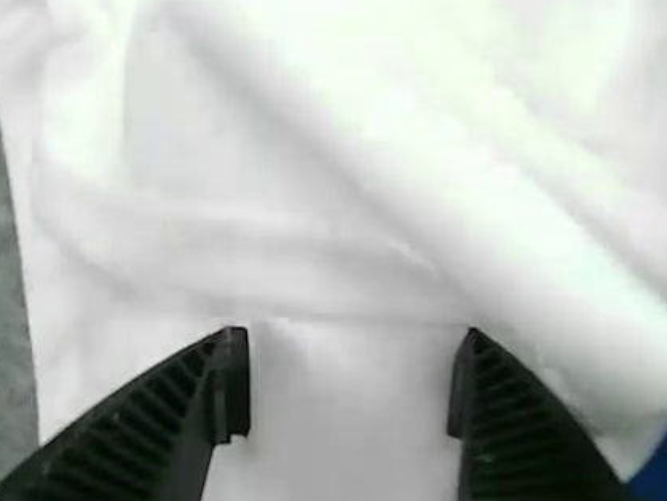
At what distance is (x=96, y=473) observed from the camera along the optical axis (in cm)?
9.0

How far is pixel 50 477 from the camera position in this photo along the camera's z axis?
88mm

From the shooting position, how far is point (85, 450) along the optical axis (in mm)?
93

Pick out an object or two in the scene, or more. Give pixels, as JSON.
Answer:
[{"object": "crumpled white shirt", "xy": [335, 71]}]

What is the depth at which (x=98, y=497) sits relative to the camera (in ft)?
0.29

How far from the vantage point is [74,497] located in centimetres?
8.6
